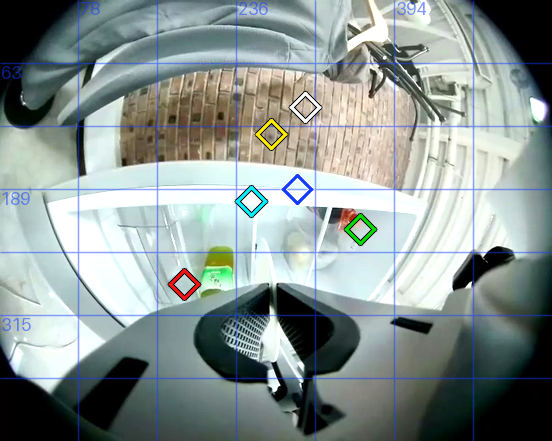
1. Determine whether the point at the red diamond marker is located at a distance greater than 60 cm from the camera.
No.
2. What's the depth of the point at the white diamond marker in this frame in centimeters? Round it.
Approximately 53 cm.
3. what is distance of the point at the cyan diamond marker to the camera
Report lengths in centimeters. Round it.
12 cm from the camera.
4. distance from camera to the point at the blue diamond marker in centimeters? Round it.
I'd estimate 12 cm.
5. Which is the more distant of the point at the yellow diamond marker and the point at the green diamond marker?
That would be the point at the yellow diamond marker.
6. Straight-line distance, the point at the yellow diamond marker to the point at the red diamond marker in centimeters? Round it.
Estimated: 69 cm.
